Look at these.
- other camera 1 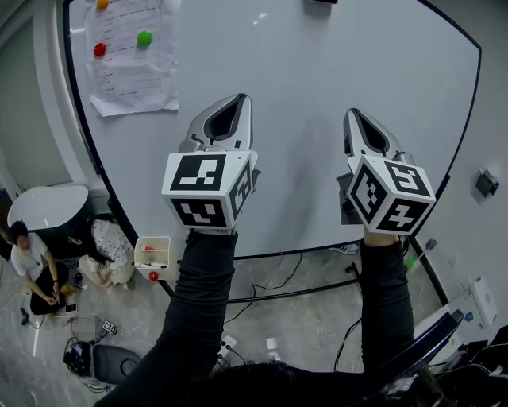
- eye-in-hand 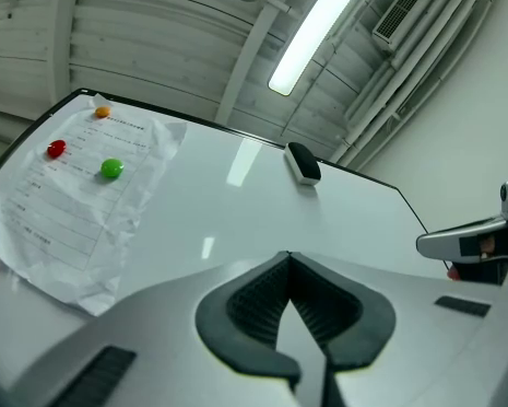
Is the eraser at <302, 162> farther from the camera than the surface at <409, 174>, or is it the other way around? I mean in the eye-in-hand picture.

surface at <409, 174>

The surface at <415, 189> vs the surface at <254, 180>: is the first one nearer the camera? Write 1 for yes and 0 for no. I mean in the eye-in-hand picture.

0

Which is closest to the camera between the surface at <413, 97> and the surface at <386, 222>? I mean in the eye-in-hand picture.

surface at <386, 222>

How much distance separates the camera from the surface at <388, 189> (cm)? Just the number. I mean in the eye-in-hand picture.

56.4

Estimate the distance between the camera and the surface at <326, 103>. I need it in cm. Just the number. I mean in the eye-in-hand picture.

136.1

